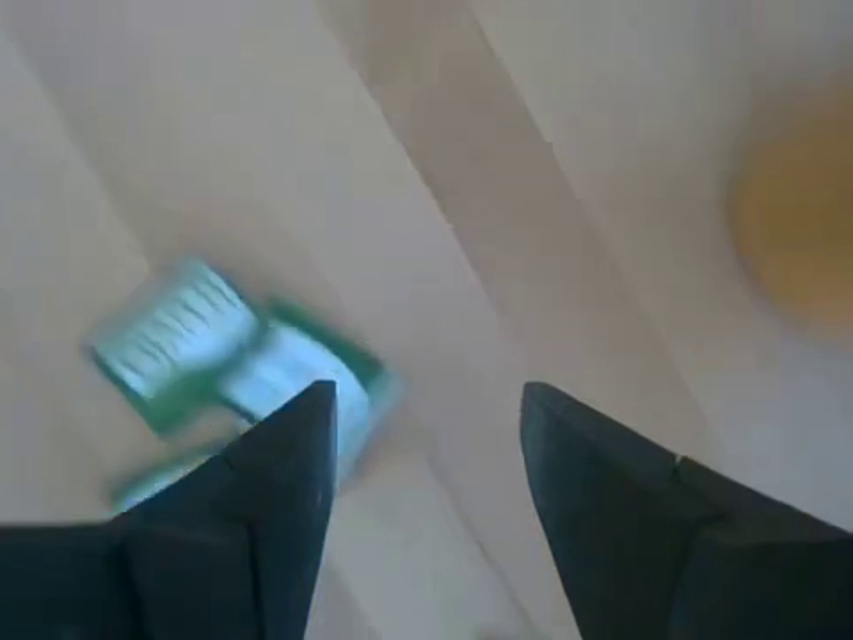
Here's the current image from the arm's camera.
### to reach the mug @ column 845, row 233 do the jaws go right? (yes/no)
Yes.

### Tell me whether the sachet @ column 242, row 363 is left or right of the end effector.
Left.

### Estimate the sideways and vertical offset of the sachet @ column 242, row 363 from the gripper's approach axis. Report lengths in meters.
Left: 0.056 meters / down: 0.024 meters.

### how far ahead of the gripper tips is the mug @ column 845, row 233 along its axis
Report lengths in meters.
About 0.085 meters.

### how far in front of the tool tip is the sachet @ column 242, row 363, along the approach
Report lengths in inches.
About 2.9 inches.

